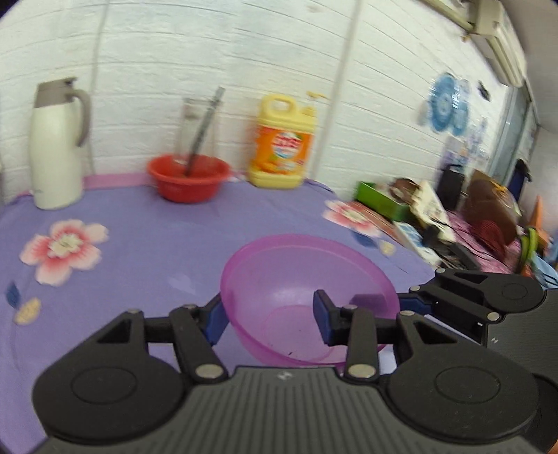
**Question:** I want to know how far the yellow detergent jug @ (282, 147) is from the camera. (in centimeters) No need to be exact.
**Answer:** 59 cm

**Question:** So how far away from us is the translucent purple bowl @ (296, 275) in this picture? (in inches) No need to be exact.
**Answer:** 7 in

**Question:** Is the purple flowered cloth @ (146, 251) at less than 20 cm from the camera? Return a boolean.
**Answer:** false

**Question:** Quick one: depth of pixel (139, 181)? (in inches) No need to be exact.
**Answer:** 20 in

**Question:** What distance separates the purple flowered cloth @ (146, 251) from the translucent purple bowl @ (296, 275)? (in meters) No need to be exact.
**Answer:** 0.26 m

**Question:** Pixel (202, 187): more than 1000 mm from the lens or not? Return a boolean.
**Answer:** false

